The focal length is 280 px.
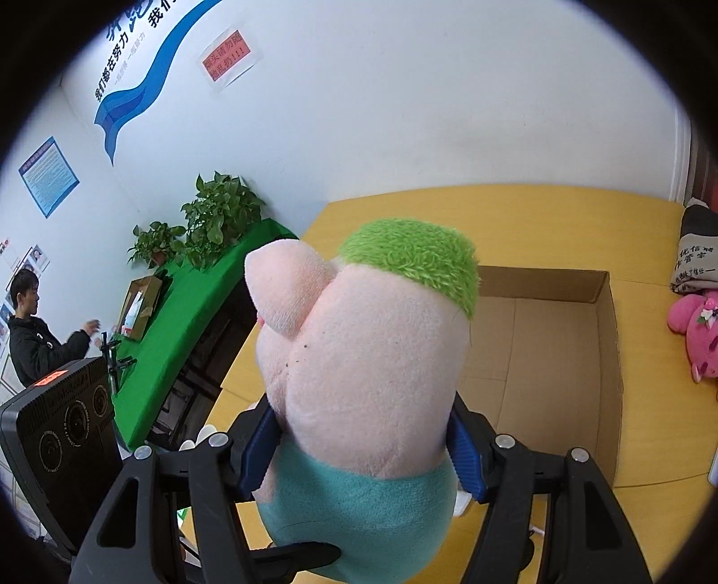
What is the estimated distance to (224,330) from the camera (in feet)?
3.91

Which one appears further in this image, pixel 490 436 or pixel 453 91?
pixel 453 91

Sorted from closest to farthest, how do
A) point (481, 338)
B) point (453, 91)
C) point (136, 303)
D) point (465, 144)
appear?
point (481, 338) → point (453, 91) → point (465, 144) → point (136, 303)

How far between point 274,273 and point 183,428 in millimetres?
1353

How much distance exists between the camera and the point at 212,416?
563mm

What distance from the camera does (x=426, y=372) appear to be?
3.31 inches

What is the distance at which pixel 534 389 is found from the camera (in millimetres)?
336

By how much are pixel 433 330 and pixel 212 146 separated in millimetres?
1288

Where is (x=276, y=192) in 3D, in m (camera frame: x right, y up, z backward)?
(-0.349, 0.494, -1.052)

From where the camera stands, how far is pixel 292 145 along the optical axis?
0.84 m

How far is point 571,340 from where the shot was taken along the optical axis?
1.145ft

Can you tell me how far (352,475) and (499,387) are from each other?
360 mm

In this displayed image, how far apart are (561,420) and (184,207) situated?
1.53 m

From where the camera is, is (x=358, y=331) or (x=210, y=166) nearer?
(x=358, y=331)

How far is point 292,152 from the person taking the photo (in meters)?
0.86

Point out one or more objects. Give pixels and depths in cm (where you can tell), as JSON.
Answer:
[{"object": "person", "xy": [32, 333]}, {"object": "pig", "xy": [368, 360], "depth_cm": 8.4}, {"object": "box", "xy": [561, 342], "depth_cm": 35.7}, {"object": "pink plush toy", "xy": [696, 333]}, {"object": "green-covered table", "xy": [180, 324], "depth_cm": 94.4}, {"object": "folded grey cloth", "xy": [698, 252]}]

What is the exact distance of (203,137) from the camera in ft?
2.91

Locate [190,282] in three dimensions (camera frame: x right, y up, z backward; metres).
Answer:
(-0.831, 0.132, -1.165)
